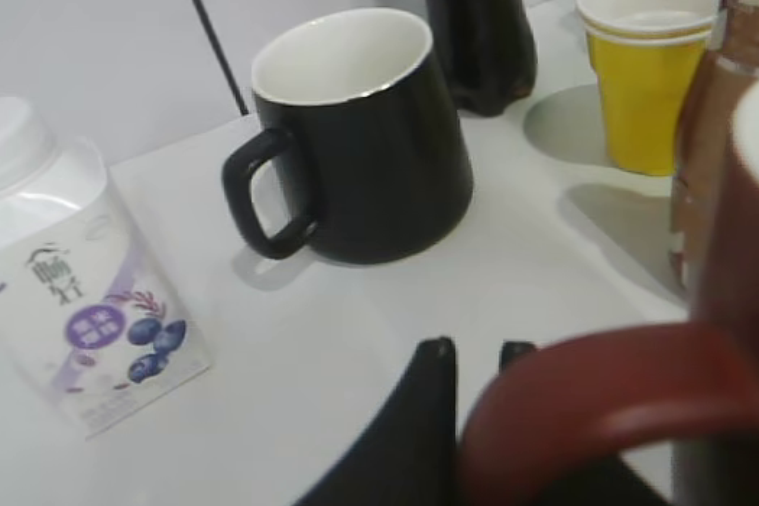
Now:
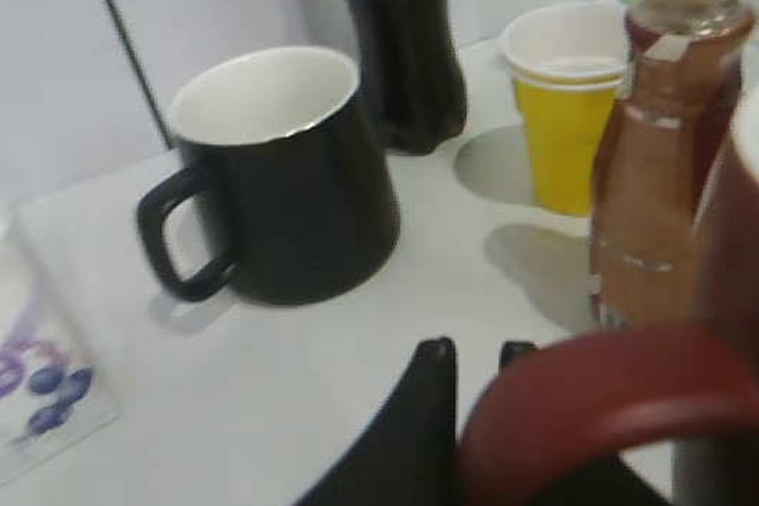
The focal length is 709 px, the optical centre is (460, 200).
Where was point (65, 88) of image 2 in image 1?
[147, 55]
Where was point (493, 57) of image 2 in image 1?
[562, 16]
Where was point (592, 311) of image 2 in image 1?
[673, 270]
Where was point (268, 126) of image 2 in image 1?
[345, 86]
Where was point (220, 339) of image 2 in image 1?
[301, 295]
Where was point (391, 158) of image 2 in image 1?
[462, 119]
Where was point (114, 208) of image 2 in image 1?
[196, 171]
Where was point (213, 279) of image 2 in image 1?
[295, 237]
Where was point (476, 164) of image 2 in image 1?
[546, 124]
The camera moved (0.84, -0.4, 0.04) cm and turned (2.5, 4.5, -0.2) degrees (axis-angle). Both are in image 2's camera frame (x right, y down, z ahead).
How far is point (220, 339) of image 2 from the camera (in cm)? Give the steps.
Same point in image 1: (301, 295)
Lens distortion: small
With the camera's turn undone = (301, 295) rotated by (-2.5, -4.5, 0.2) degrees = (240, 328)
Shift in x = 240 - 220 = 20 px
Pixels from centre = 240 - 460 = -220 px
Depth = (focal length · move right - pixels from centre · move ahead) / shift = (709 · 0.84 - (-220) · 0.04) / 20 = (595.56 - (-8.8)) / 20 = 604.36 / 20 = 30.2 cm
